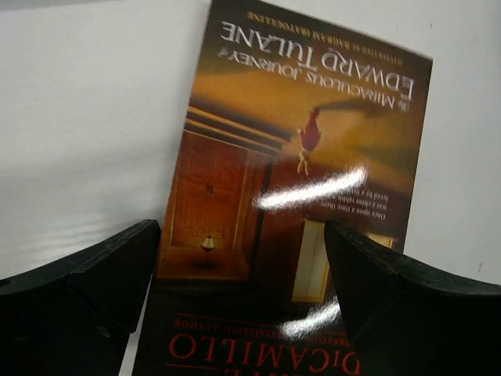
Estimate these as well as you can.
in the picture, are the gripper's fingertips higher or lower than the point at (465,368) higher
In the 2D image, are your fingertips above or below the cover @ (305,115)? below
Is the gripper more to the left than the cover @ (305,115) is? yes
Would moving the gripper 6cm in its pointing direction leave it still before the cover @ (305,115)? no
